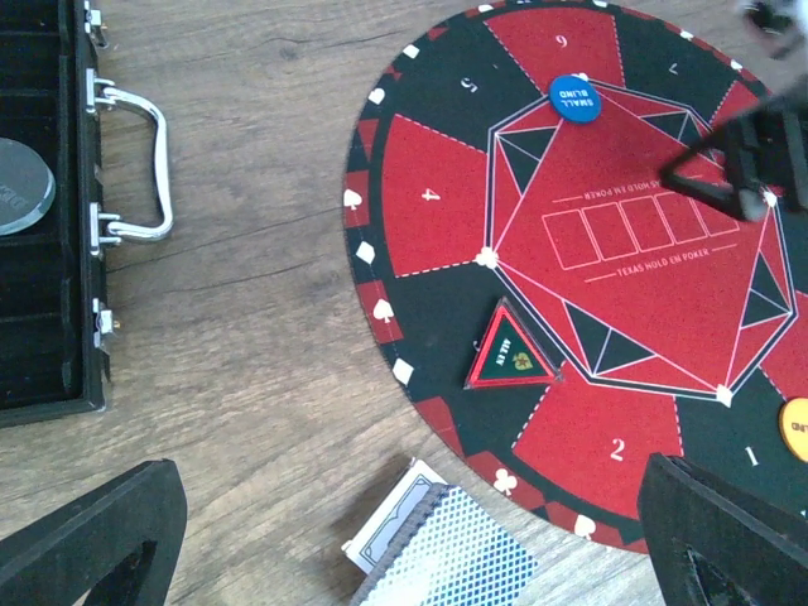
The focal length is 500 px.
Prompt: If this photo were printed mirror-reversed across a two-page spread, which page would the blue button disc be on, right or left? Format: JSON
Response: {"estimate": "left"}

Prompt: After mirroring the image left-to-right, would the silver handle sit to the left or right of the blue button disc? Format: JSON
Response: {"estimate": "right"}

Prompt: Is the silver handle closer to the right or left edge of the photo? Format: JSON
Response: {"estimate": "left"}

